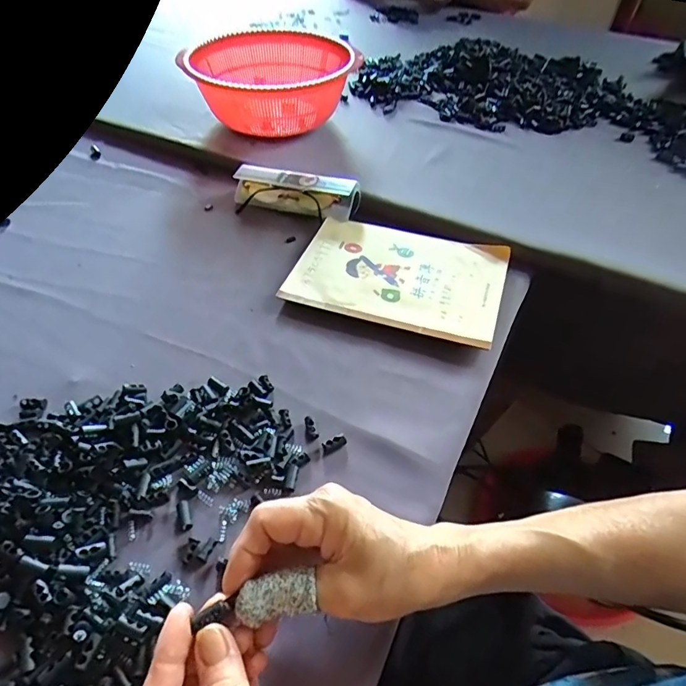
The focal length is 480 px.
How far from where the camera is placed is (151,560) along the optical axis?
31.4cm

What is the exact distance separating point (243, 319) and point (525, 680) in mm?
375

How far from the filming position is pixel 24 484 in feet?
1.09

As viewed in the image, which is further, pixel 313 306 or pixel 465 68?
pixel 465 68

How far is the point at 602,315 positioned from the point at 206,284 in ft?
1.45

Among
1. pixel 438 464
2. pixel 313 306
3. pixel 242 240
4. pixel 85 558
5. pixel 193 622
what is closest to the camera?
pixel 193 622

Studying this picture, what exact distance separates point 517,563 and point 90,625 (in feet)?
0.81

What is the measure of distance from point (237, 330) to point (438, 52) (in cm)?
75.6

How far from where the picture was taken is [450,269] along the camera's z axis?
1.640 ft

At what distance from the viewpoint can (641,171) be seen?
0.65 meters

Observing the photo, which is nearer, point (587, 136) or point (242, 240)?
point (242, 240)

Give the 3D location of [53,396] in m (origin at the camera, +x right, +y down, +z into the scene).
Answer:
(-0.241, 0.044, 0.397)

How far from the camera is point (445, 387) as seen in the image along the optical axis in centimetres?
41.4

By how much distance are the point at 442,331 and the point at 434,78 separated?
60.9 cm

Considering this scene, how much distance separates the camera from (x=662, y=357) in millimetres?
560

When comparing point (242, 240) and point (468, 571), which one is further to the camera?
point (242, 240)

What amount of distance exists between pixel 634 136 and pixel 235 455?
2.422ft

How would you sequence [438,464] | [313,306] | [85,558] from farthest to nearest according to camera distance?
[313,306], [438,464], [85,558]

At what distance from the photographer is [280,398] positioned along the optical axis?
399 mm

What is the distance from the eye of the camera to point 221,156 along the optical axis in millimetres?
654

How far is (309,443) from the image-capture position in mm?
374

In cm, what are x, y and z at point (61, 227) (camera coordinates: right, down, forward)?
(-33.0, -13.5, 56.1)

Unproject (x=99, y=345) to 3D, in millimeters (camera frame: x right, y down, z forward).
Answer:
(-223, 2, 438)
